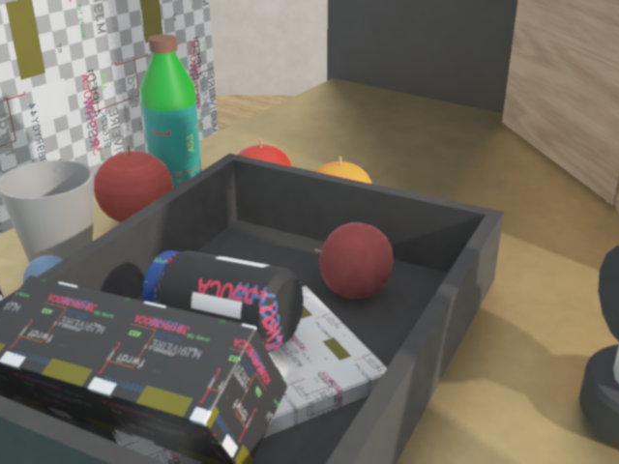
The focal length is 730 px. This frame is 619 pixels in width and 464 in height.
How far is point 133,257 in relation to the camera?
0.665 m

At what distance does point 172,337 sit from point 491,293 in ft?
1.118

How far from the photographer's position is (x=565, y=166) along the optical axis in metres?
0.929

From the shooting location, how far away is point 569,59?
892 millimetres

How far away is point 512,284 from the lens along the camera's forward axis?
70.3cm

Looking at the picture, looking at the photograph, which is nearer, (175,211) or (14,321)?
(14,321)

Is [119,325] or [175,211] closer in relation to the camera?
[119,325]

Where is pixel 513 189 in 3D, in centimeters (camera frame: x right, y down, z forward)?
(24.8, -5.1, 88.5)

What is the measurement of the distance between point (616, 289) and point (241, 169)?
16.32 inches

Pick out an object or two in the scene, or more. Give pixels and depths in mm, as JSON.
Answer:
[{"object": "cup", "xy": [52, 215], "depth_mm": 690}, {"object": "bottle", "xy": [170, 111], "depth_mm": 815}, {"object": "box", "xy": [136, 368], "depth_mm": 462}, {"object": "jar", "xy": [228, 292], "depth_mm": 557}]

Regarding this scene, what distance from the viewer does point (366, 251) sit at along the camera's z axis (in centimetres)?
63.9

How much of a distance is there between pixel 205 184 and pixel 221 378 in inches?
13.22

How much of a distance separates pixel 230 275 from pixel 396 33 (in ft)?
2.373

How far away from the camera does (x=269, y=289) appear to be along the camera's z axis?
547 mm

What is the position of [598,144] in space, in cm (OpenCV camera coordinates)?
(34.2, -10.4, 85.5)

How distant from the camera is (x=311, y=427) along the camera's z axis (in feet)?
1.757

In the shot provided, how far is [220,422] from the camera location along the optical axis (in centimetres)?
43.7
